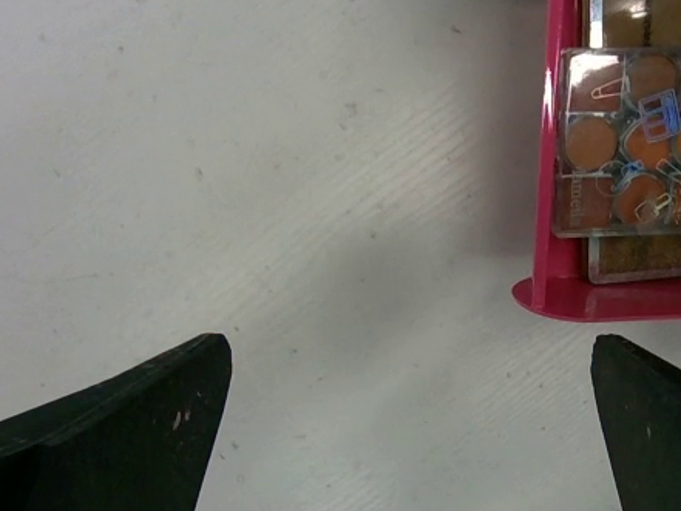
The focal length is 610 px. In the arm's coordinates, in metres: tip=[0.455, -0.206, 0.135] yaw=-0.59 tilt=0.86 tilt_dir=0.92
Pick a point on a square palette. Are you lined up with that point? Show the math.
Square palette: pixel (655, 135)
Spot straight below the gripper: (401, 309)
Gap right in the picture ~ 0.089 m
Gap up in the picture ~ 0.065 m
Picture right, in the arm's axes = (cos(yaw), sin(yaw)) = (cos(-0.59), sin(-0.59)) = (0.831, -0.556)
Picture up, in the arm's axes = (-sin(yaw), cos(yaw)) = (0.556, 0.831)
Move = gap right * picture right + gap up * picture up = 0.089 * (0.831, -0.556) + 0.065 * (0.556, 0.831) = (0.110, 0.005) m
Target = tip + move = (0.455, -0.206) + (0.110, 0.005) = (0.565, -0.201) m
Distance to move = sqrt(0.110**2 + 0.005**2) = 0.110 m
Lined up (within 0.02 m)? 0.110 >= 0.02, so no
